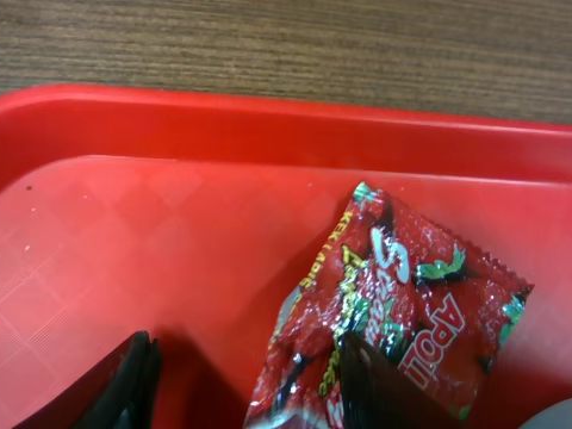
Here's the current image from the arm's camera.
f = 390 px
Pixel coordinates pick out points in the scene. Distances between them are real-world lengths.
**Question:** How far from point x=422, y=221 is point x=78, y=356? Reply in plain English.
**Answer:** Around 4.0 in, point to point.

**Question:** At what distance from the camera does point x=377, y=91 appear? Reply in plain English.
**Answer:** Roughly 5.5 in.

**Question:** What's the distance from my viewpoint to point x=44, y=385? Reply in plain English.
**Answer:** Estimated at 3.7 in.

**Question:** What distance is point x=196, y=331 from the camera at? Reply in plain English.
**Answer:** Point x=196, y=331 sits about 4.1 in away.

